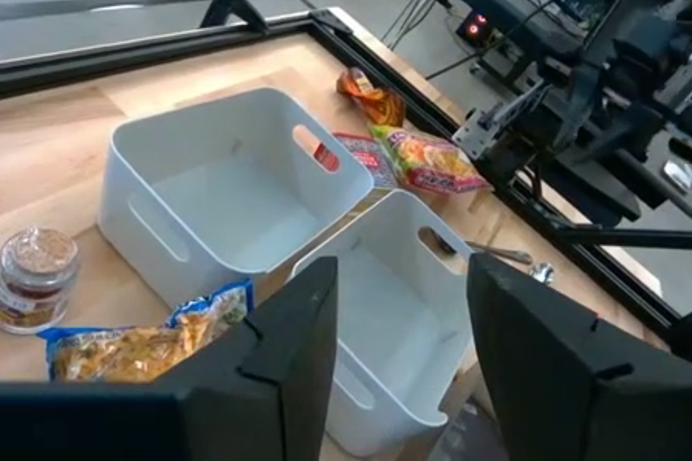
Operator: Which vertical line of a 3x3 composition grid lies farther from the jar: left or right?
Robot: right
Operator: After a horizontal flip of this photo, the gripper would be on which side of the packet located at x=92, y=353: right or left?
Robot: left
